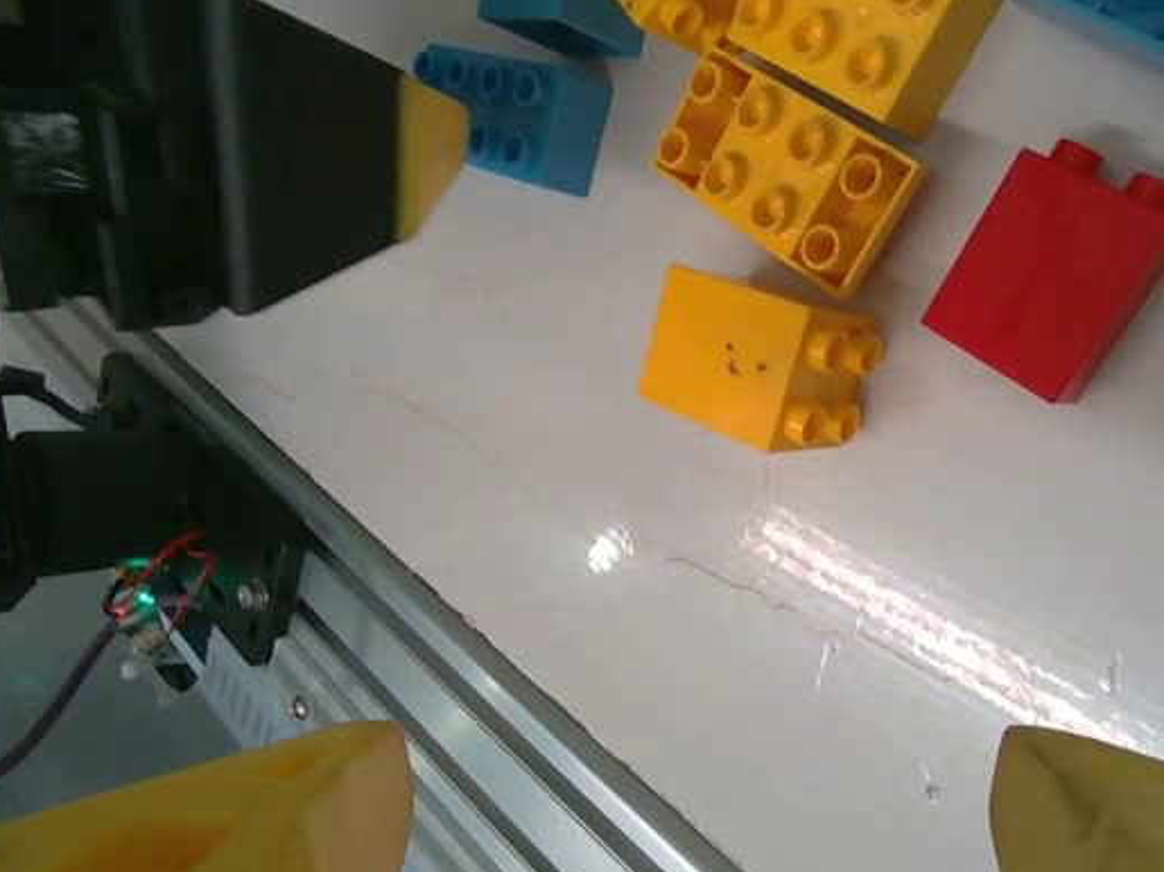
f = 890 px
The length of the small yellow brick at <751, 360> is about 50 mm.
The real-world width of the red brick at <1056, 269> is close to 33 mm.
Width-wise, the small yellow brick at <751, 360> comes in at 32 mm.
